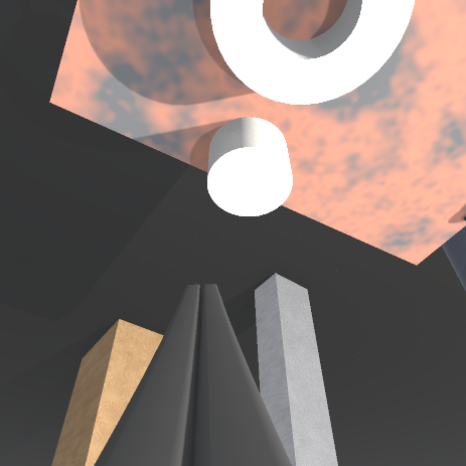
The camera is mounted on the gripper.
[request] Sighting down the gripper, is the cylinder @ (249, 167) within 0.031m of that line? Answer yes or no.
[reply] yes
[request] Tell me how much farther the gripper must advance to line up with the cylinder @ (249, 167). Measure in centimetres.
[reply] 5.5cm
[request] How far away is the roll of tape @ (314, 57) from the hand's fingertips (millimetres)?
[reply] 90mm
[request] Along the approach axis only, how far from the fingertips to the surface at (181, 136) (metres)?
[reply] 0.080m
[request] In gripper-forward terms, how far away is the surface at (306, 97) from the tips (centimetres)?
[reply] 6.2cm
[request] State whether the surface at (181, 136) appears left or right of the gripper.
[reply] left
